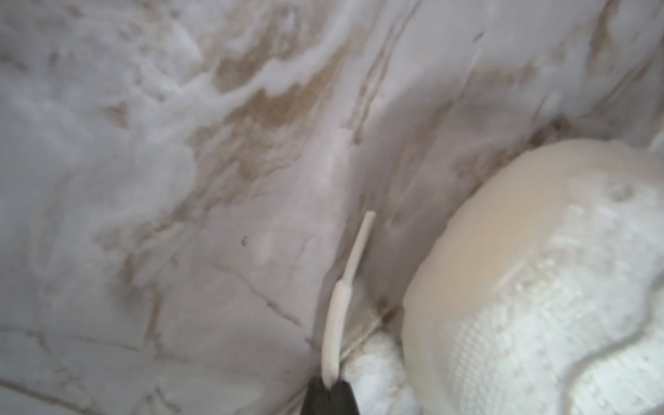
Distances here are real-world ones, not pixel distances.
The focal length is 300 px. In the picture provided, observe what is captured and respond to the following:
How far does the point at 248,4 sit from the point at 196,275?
5.9 cm

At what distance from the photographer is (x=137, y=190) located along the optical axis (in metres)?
0.070

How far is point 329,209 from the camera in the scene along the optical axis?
76mm

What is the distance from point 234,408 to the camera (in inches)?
3.33

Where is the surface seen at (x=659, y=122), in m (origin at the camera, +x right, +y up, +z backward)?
(0.085, 0.020, -0.081)

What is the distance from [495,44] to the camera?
7.2cm

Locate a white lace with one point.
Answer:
[339, 311]

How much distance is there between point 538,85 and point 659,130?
38 mm

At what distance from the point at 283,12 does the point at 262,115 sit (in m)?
0.020

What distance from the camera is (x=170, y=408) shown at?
8.2cm

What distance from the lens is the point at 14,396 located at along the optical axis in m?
0.076

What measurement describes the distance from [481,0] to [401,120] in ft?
0.094

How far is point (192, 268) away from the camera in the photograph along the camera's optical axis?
0.246ft

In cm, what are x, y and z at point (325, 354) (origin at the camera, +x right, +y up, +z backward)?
(-0.2, -3.9, -8.2)

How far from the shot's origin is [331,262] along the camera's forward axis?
0.078 m
